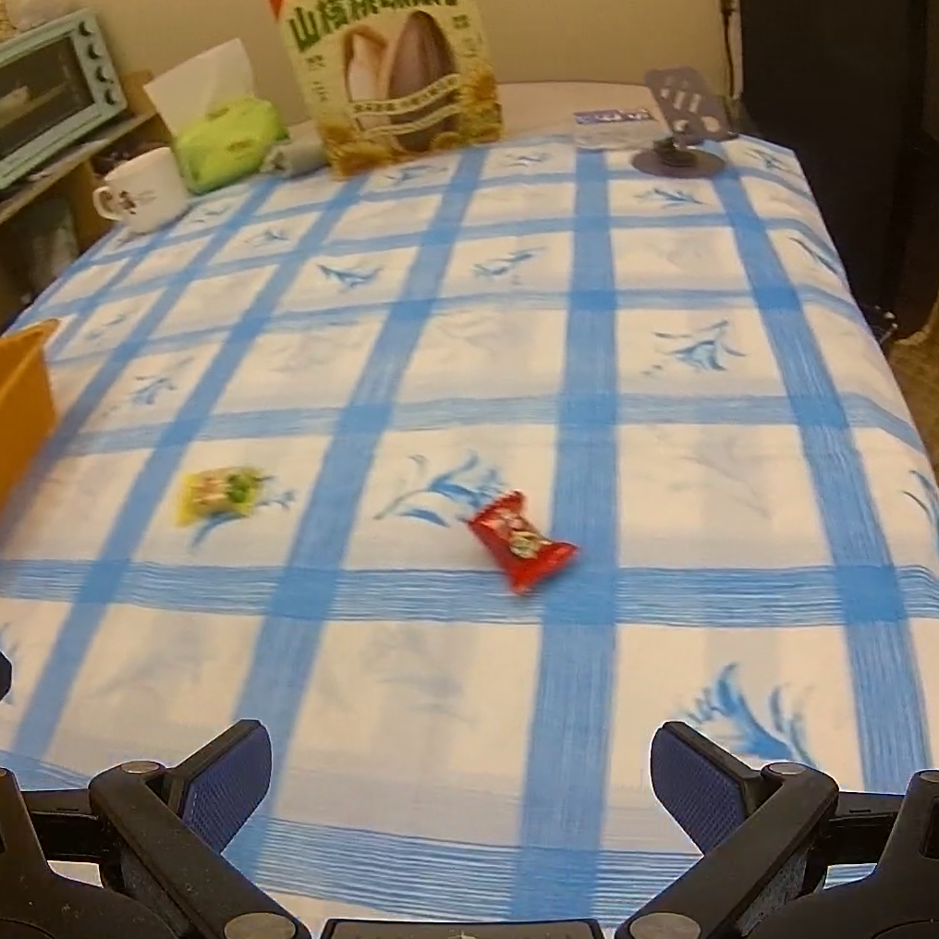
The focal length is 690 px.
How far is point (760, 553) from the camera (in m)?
0.262
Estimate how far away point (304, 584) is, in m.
0.294
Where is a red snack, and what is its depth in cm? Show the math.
Position in the image: (527, 557)
Edge pixels: (496, 499), (548, 574)
Apparent span = sqrt((548 - 496)^2 + (574 - 499)^2) = 91 px
Real span ≈ 3.8 cm
Depth = focal length * real span / apparent span = 690 * 3.8 / 91 = 28.8 cm
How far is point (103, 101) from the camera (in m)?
1.120
